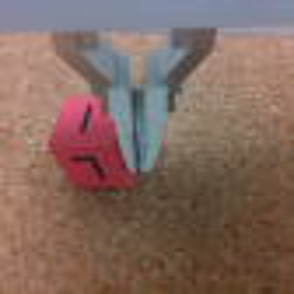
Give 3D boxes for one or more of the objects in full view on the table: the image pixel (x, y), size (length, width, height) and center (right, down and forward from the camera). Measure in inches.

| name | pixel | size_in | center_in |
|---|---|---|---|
| red block | [82, 141] | [1.4, 1.3, 1.8] | [-1.0, 0.0, 7.5] |

